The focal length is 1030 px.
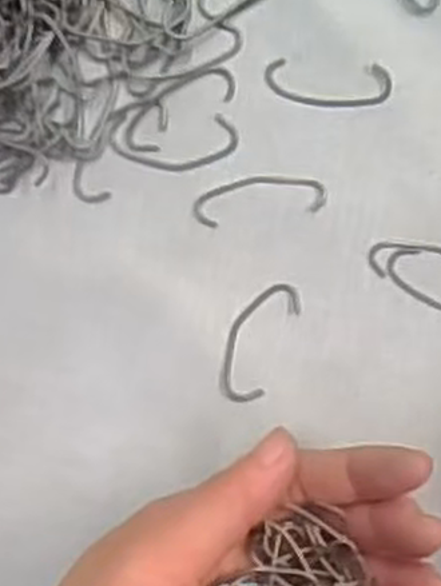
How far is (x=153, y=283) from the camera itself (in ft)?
1.034

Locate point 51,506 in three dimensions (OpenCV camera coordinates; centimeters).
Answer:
(-5.3, 6.7, 32.1)

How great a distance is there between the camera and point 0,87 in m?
0.313

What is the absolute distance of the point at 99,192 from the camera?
0.317 metres

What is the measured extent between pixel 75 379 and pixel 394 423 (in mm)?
99

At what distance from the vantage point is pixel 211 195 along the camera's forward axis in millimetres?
313

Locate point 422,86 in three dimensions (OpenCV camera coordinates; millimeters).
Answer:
(60, -61, 303)

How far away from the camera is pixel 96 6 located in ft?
1.028

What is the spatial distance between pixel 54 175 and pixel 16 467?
0.300ft

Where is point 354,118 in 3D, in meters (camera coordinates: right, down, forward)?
(0.040, -0.052, 0.306)

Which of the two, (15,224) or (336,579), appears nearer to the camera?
(336,579)

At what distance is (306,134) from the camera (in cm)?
30.8

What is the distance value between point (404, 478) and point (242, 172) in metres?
0.104

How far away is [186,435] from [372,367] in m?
0.061

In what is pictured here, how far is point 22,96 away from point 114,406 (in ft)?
0.317

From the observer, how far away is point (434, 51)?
0.302m

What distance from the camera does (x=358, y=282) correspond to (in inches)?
12.11

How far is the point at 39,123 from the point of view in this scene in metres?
0.315

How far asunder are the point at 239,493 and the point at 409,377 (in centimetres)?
6.9
